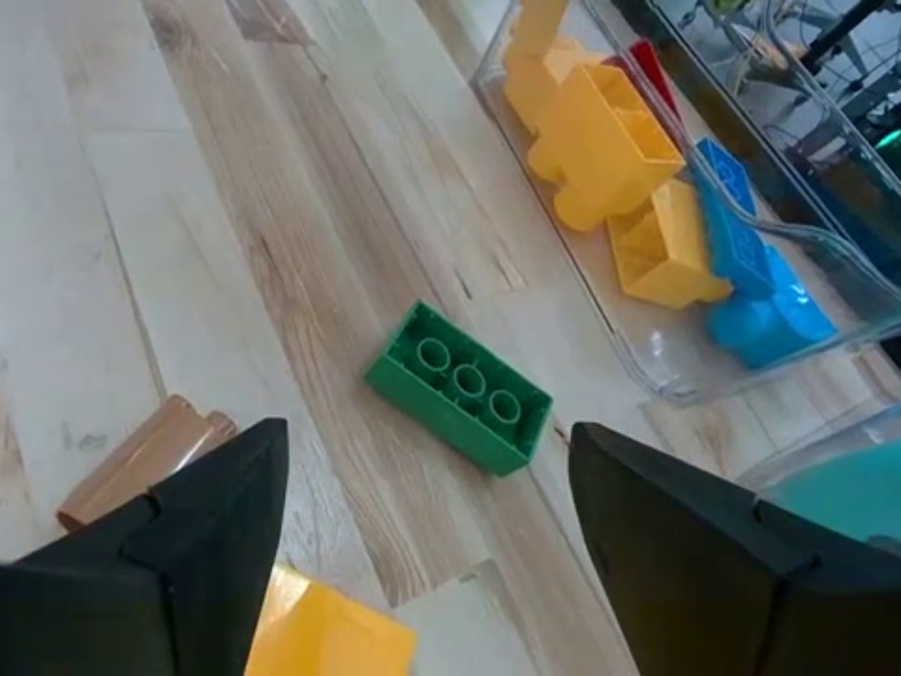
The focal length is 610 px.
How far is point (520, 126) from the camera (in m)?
0.36
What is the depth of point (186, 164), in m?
0.25
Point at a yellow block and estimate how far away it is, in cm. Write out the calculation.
Position in the image: (659, 235)
Opposite edges: (645, 206), (684, 307)
Span in pixels = √((684 - 645)² + (307 - 206)²) = 108 px
True span ≈ 5.6 cm
Depth = focal length × true span / span in pixels = 610 × 5.6 / 108 = 31.6 cm
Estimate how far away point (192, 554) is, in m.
0.06
